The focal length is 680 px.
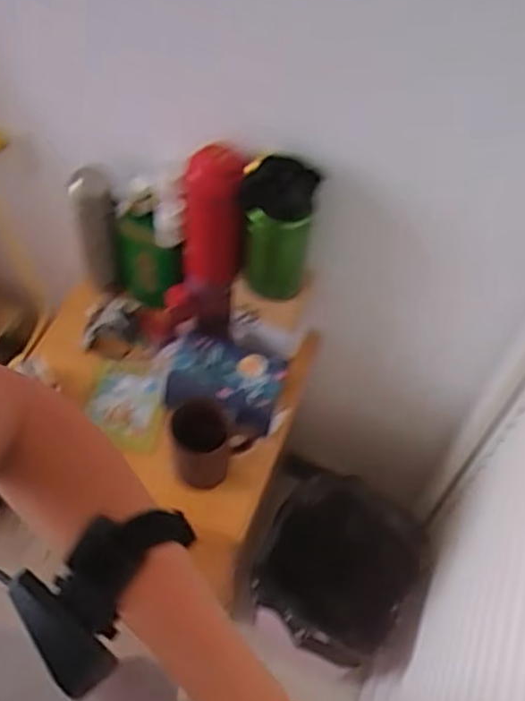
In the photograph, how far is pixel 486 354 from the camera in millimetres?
971

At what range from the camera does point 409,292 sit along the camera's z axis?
0.955 meters

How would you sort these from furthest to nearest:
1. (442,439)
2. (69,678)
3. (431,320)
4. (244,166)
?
(442,439) → (431,320) → (244,166) → (69,678)

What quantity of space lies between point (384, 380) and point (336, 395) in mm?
93

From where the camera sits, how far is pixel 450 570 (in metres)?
1.053

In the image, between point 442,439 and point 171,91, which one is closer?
point 171,91

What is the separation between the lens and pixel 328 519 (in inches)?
45.22

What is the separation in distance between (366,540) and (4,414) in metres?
0.847

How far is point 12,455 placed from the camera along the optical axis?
381 millimetres

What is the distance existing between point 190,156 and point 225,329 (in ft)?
0.917

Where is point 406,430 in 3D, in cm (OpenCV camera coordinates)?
(23.3, 12.8, 112.1)

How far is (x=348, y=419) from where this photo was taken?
1168 mm

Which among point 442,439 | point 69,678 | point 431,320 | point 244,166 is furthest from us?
point 442,439

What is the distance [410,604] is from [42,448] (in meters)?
0.849

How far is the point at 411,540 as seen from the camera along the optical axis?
1098 mm

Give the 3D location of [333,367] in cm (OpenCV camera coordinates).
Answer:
(11.5, 2.7, 112.0)

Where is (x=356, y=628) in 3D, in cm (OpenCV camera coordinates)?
(14.7, 43.6, 110.0)

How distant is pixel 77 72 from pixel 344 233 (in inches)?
15.94

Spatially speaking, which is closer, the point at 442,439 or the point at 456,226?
the point at 456,226

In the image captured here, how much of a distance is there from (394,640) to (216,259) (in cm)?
64.2

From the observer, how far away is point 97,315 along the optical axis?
3.629 ft

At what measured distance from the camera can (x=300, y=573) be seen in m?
1.146

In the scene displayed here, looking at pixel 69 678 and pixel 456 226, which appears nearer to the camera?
pixel 69 678
